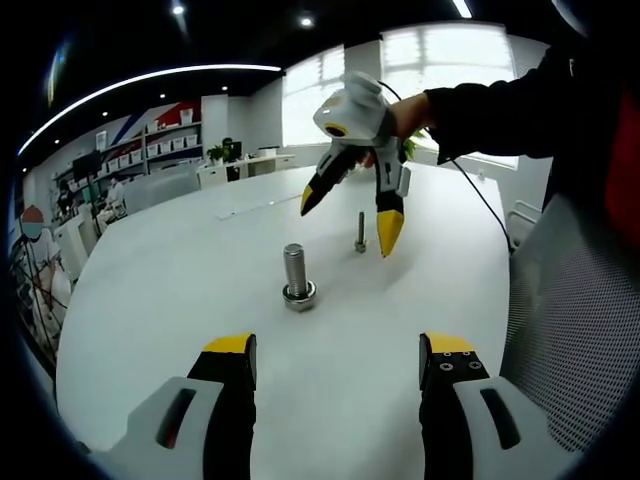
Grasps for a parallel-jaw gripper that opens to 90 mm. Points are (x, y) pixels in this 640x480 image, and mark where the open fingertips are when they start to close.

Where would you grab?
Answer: [[279, 274], [314, 275]]

